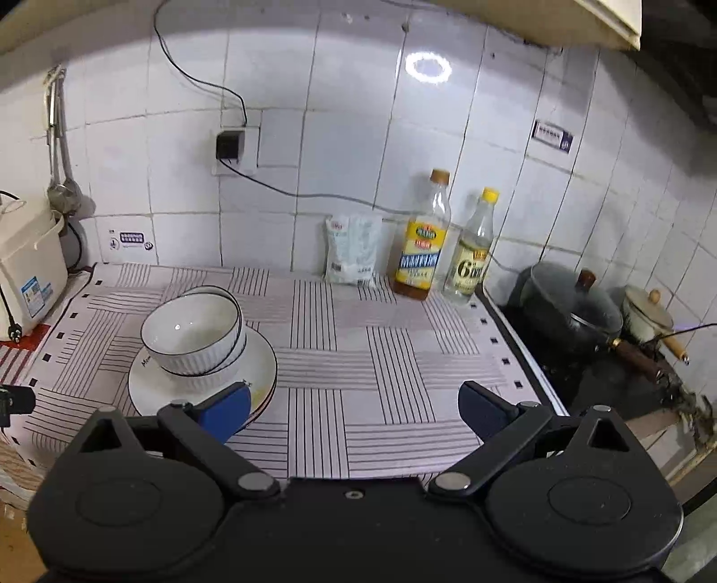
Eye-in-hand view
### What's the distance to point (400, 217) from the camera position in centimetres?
roughly 65 centimetres

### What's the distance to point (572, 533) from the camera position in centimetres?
roughly 4 centimetres

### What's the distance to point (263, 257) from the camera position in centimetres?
roughly 67 centimetres

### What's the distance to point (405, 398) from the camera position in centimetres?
roughly 47 centimetres

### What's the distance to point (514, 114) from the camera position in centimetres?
roughly 53 centimetres

